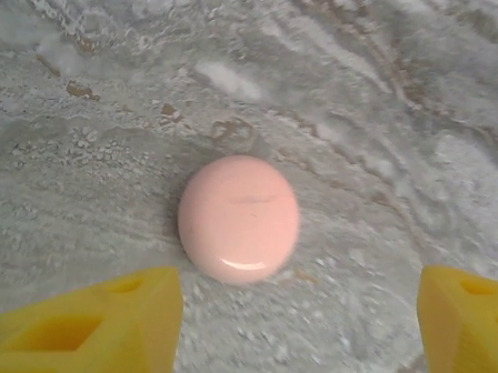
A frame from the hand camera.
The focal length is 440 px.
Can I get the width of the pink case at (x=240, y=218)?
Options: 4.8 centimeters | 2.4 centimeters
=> 4.8 centimeters
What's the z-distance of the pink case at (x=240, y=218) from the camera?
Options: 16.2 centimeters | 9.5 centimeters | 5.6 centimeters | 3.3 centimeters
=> 16.2 centimeters
